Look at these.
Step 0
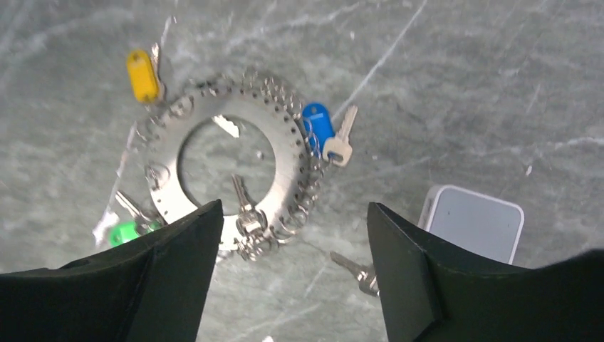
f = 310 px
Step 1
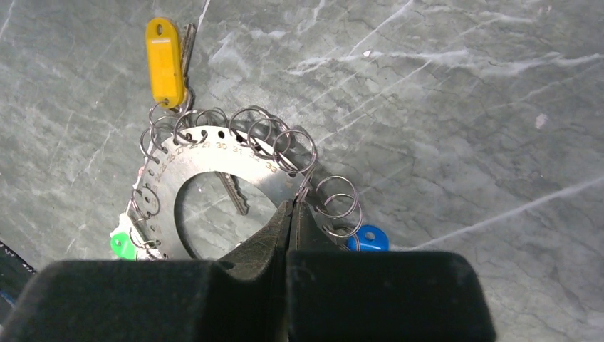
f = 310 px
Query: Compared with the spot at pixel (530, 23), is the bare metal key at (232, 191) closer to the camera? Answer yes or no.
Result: No
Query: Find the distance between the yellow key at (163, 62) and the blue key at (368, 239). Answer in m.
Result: 0.150 m
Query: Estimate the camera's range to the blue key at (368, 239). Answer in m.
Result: 0.169 m
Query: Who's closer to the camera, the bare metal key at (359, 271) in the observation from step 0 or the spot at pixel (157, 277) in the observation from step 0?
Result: The spot at pixel (157, 277) in the observation from step 0
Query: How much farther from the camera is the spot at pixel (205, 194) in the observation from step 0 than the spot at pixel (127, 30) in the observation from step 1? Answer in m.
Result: 0.090 m
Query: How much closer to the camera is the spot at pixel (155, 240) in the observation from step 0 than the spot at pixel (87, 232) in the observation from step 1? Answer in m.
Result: 0.155 m
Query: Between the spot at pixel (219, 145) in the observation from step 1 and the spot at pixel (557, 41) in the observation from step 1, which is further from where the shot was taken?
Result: The spot at pixel (219, 145) in the observation from step 1
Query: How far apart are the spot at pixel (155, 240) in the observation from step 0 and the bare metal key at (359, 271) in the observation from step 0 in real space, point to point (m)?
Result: 0.199 m
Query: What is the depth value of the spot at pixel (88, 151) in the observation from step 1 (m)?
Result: 0.221 m
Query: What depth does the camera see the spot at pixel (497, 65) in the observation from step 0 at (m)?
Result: 0.262 m
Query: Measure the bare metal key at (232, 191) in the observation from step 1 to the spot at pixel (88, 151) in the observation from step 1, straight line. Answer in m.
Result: 0.120 m
